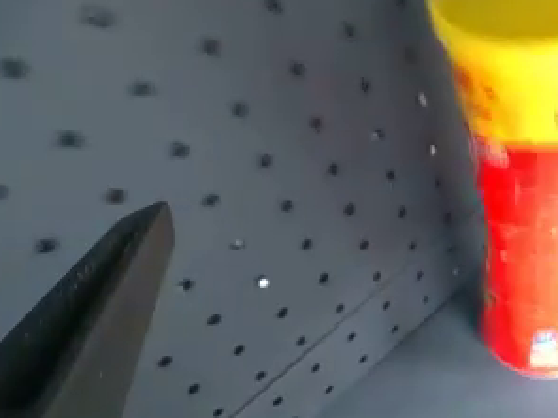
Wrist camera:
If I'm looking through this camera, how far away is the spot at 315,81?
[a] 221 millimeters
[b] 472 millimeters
a
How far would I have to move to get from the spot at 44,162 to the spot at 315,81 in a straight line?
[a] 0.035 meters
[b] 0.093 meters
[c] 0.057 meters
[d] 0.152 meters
b
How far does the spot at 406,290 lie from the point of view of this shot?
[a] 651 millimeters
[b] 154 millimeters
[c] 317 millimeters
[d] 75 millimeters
c
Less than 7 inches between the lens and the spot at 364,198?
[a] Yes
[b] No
b
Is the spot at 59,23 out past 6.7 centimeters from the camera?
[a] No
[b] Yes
b
